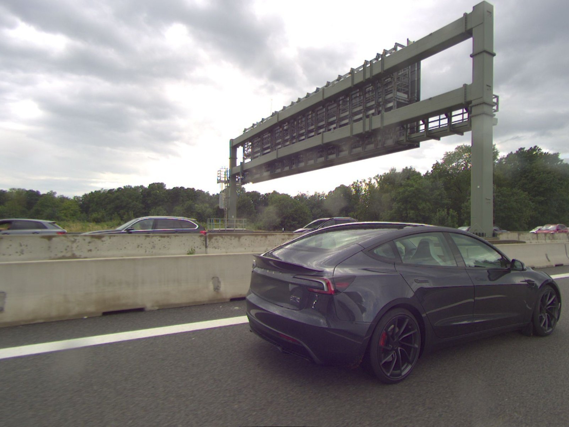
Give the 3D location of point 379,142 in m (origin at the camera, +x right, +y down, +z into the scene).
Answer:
(5.41, -3.89, 19.96)

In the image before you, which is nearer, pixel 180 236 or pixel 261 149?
pixel 180 236

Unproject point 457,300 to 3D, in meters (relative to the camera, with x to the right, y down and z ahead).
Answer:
(1.84, 0.89, 3.74)

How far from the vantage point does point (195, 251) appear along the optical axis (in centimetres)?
1045

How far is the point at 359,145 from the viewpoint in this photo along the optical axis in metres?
23.2

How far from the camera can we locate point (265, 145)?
3305 centimetres

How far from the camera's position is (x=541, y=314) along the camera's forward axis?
5.70m

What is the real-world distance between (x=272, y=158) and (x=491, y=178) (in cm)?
1804

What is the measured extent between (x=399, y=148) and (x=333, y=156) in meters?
4.69

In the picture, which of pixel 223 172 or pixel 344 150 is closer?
pixel 344 150

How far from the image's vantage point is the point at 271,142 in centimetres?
3107

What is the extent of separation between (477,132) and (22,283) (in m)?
15.3

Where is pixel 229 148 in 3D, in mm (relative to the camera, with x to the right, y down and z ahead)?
(-5946, -6648, 37530)

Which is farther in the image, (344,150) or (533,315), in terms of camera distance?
(344,150)

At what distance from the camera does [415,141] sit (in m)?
19.0

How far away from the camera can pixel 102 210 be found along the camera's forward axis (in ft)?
207

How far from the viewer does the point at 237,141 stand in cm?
3589

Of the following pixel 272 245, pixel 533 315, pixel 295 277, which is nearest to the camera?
pixel 295 277

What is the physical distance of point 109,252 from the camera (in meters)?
9.21

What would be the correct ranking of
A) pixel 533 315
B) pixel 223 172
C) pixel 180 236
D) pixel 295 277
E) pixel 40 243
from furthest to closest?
1. pixel 223 172
2. pixel 180 236
3. pixel 40 243
4. pixel 533 315
5. pixel 295 277

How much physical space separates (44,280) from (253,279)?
10.8 ft

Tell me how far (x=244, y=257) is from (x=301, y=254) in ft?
3.57

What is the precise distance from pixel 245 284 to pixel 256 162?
28.8 metres
